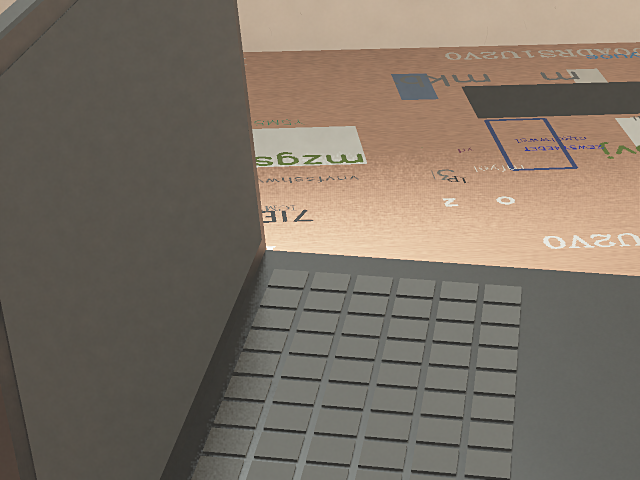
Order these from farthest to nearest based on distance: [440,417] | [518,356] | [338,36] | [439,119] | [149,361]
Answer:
[338,36]
[439,119]
[518,356]
[440,417]
[149,361]

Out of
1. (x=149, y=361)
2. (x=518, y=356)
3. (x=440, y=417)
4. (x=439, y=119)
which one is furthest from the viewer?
(x=439, y=119)

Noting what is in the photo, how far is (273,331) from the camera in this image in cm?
62.7

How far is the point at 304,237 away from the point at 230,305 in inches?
4.75

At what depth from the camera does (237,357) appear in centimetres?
61.0

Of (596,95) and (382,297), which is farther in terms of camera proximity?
(596,95)

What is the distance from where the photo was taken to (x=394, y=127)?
87.4cm

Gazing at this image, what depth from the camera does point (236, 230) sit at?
0.640 meters

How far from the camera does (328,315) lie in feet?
2.100

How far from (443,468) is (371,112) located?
392 mm

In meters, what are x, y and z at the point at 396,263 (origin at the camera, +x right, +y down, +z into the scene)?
(0.035, 0.011, 0.687)

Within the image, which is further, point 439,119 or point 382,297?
point 439,119

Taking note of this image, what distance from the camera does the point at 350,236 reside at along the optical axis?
74.1 cm

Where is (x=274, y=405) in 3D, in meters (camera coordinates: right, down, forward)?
(-0.017, 0.063, 0.575)

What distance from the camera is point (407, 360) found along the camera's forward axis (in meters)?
0.606

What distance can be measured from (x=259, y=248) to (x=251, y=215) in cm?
2.3

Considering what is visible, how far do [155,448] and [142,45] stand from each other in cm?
13.7

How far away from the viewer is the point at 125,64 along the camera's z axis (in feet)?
1.603

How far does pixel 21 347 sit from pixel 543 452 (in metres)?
0.228

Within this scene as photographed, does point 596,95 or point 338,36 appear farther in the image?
point 338,36

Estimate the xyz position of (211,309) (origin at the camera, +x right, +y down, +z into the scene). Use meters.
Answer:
(-0.043, 0.027, 0.594)

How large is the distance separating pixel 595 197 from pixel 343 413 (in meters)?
0.269

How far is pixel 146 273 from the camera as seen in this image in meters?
0.507
